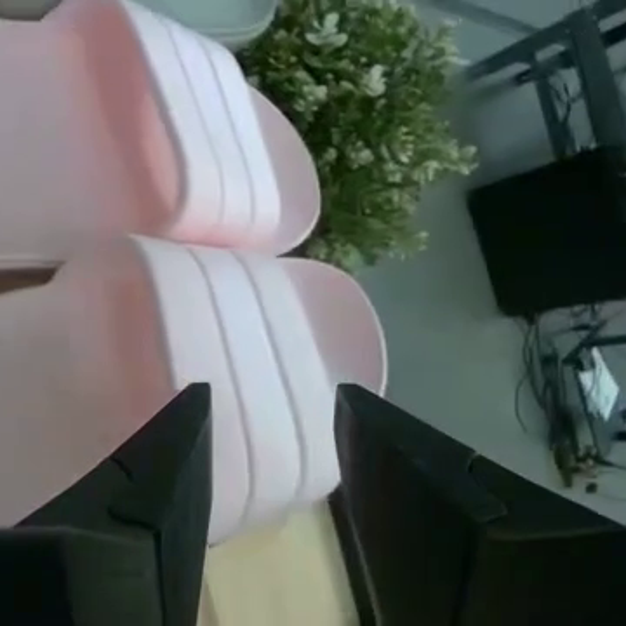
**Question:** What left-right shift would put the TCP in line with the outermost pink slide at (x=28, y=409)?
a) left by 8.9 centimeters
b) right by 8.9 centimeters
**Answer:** a)

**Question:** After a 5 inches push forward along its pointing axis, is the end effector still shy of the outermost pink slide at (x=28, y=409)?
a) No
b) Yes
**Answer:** a)

